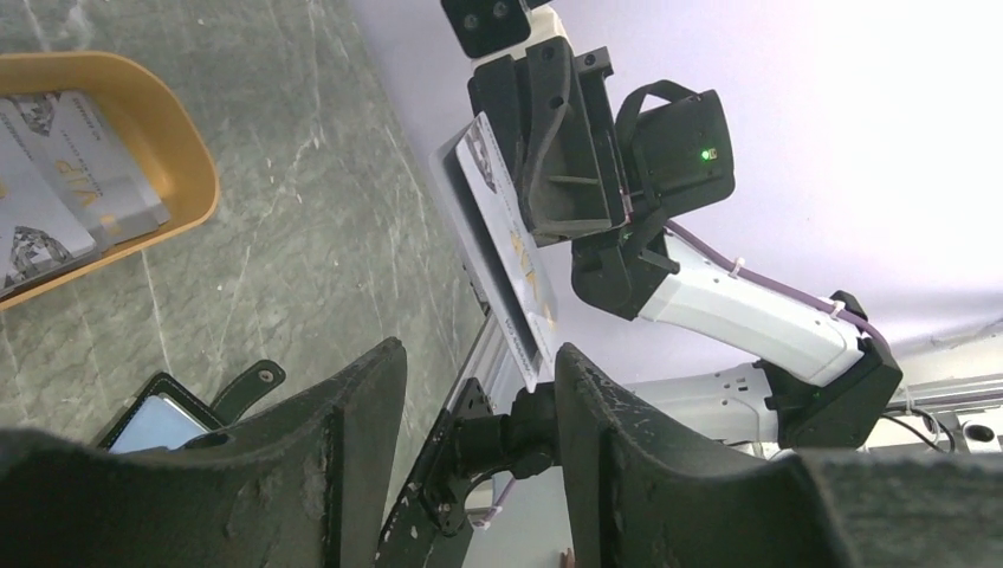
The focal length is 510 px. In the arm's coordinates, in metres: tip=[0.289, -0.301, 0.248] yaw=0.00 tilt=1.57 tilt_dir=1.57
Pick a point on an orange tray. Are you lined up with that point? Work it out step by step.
Orange tray: at (134, 97)
Where the gripper would land, going straight down: (12, 469)
Error right in the image: about -0.062 m (as if seen from straight overhead; perspective puts the point's pixel right of the landing spot)
Error up in the image: about 0.200 m
Image right, in the arm's axes = (cos(yaw), sin(yaw)) = (cos(0.00), sin(0.00)) = (1.000, 0.000)
Image up, in the arm's axes = (-sin(yaw), cos(yaw)) = (0.000, 1.000)
Move = error right * image right + error up * image up = -0.062 * (1.000, 0.000) + 0.200 * (0.000, 1.000) = (-0.062, 0.200) m
Target = tip + move = (0.289, -0.301) + (-0.062, 0.200) = (0.227, -0.101) m
Length of the move = sqrt((-0.062)^2 + 0.200^2) = 0.209 m
Lined up (within 0.02 m)? 0.209 >= 0.02, so no
